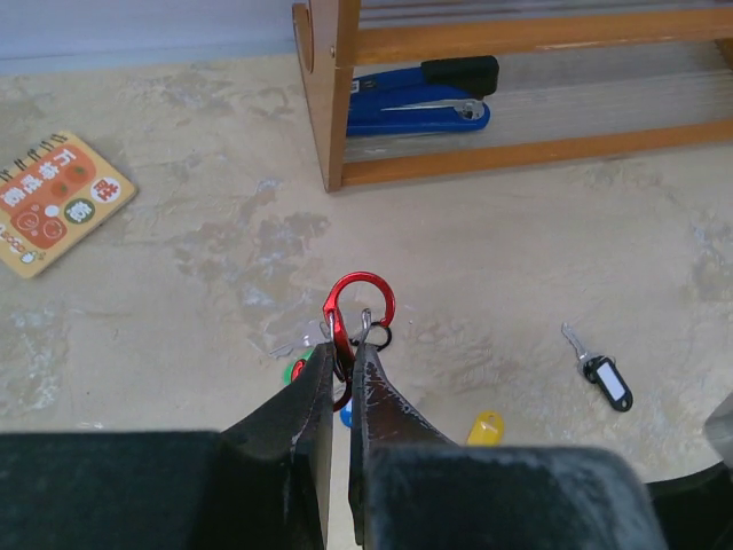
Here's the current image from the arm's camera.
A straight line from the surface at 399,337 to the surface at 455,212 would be 13 cm long.
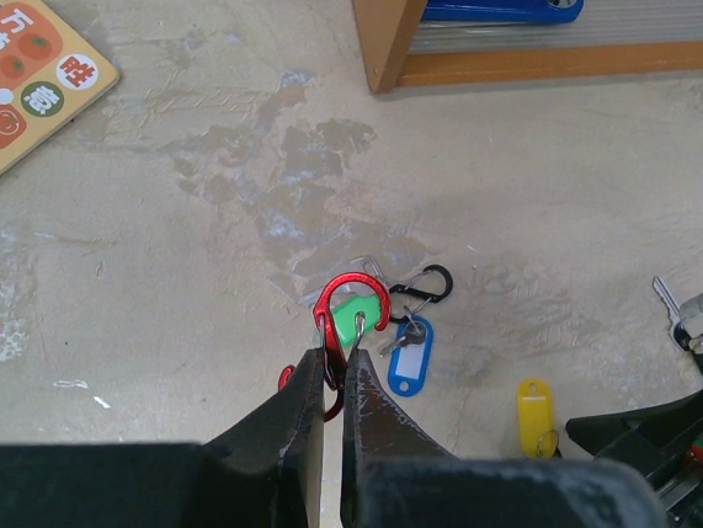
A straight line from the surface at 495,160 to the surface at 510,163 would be 1 cm long.
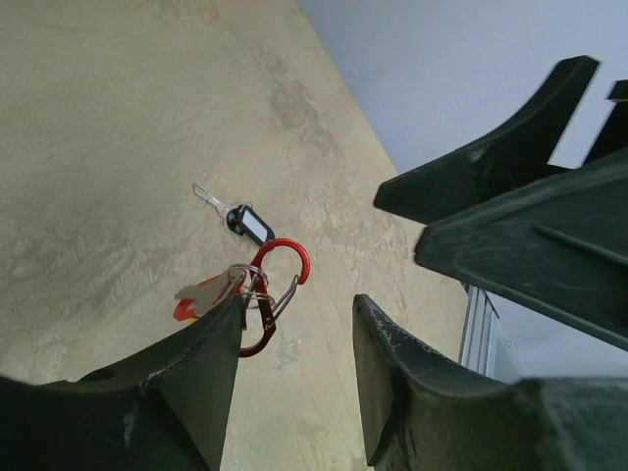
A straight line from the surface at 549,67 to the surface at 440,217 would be 39 cm long.
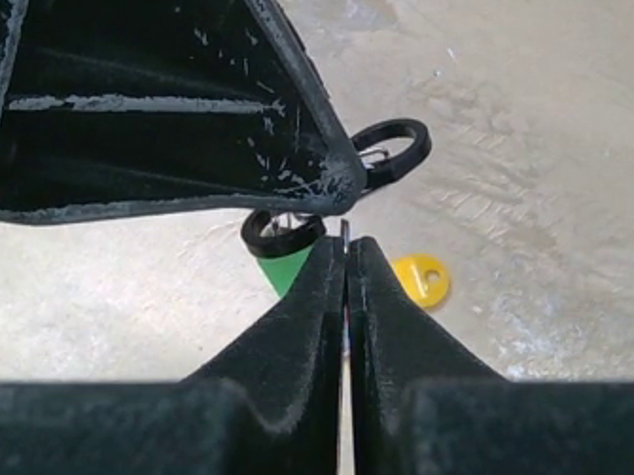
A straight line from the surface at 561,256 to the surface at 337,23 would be 15 cm long.
